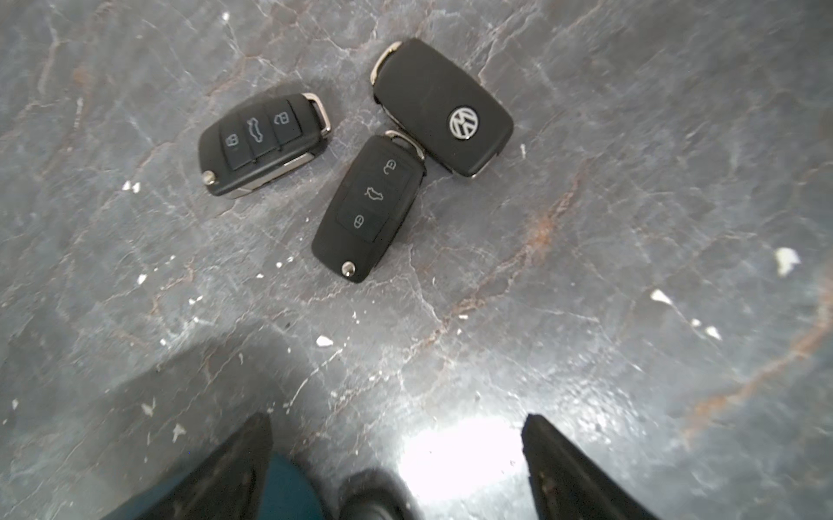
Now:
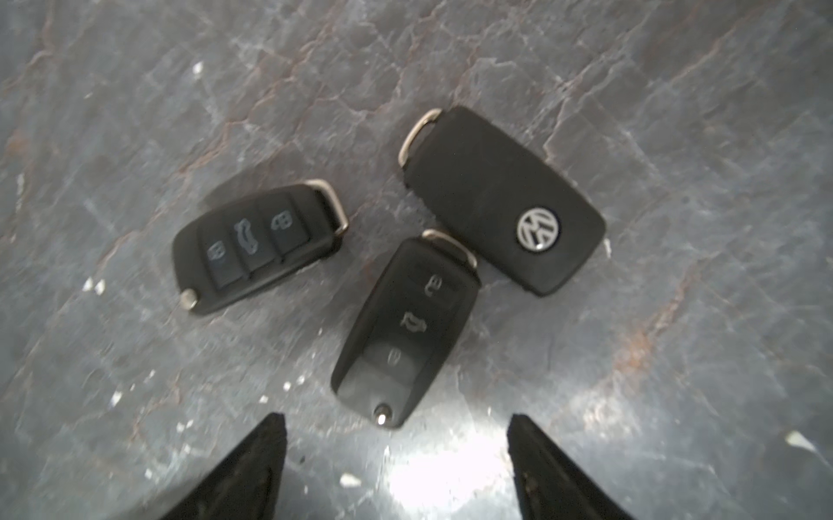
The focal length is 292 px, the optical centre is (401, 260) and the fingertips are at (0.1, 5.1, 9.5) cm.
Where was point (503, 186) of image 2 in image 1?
[440, 93]
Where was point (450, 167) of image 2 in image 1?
[404, 80]
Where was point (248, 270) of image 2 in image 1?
[255, 156]
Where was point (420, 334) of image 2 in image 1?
[379, 201]
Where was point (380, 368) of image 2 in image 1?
[348, 229]
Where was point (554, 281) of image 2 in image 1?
[476, 163]
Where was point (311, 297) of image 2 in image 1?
[302, 192]
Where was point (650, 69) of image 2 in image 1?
[554, 18]
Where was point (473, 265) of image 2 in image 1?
[421, 158]
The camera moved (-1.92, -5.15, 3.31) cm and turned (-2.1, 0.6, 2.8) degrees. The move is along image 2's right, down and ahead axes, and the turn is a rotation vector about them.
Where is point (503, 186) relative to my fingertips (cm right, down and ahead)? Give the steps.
In image 1: (440, 93)
Lens distortion: small, but non-square pixels can throw off triangulation
Depth by eye: about 9.1 cm
Right of the camera = (x - centre x) * depth / focal length = (503 - 401) * 9.1 / 292 = 3.2 cm
Down from the camera = (y - centre y) * depth / focal length = (186 - 260) * 9.1 / 292 = -2.3 cm
From the fingertips = (right, down, depth) - fingertips = (3.2, -2.3, 9.1) - (0.1, 5.1, 9.5) = (3.1, -7.4, -0.4) cm
Would the fingertips close on that exact spot? no
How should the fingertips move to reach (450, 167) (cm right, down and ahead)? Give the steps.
In image 1: (404, 80)
Lens distortion: small, but non-square pixels can throw off triangulation
Depth by eye: about 9.5 cm
Right of the camera: about 1.6 cm
Down from the camera: about -2.8 cm
From the fingertips = (right, down, depth) - fingertips = (1.6, -2.8, 9.5) - (0.1, 5.1, 9.5) = (1.5, -7.9, 0.0) cm
Would the fingertips close on that exact spot? no
